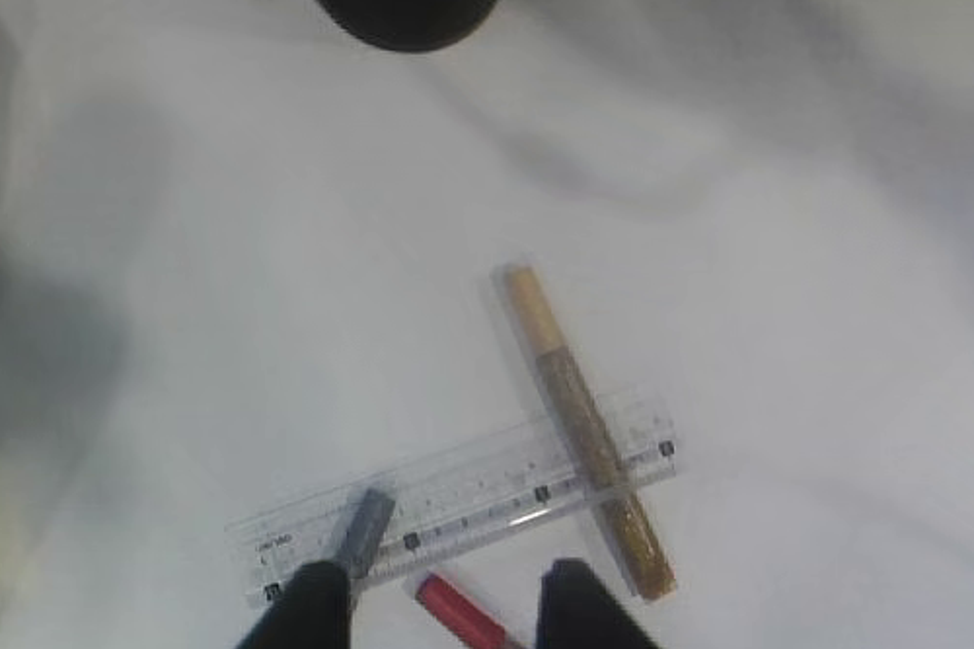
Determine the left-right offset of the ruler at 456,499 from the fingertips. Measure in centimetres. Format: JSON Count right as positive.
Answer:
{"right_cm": 0.7}
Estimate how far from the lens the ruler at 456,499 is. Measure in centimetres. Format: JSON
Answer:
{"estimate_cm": 34.8}
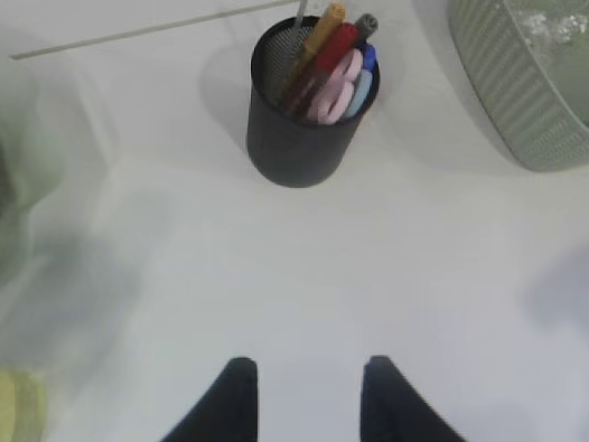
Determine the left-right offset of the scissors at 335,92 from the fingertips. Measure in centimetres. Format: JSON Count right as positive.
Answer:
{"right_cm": 1.8}
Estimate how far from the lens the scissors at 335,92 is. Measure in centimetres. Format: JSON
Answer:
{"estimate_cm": 34.3}
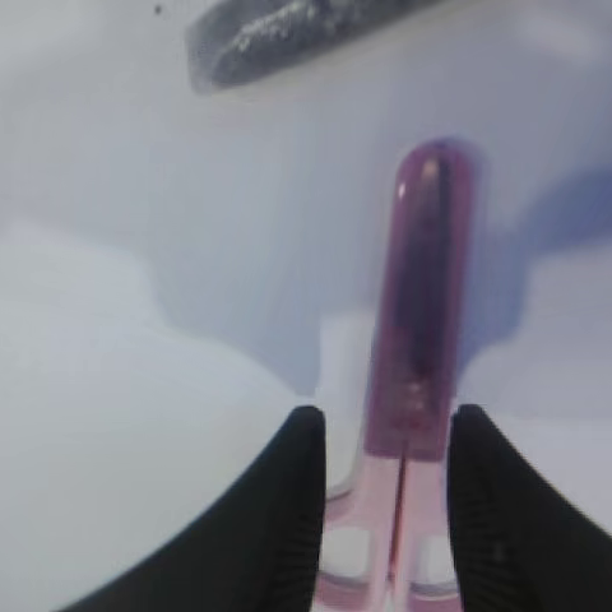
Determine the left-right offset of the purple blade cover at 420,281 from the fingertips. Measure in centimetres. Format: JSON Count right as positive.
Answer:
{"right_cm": 0.7}
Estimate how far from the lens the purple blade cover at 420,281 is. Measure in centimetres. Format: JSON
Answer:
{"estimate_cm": 12.6}
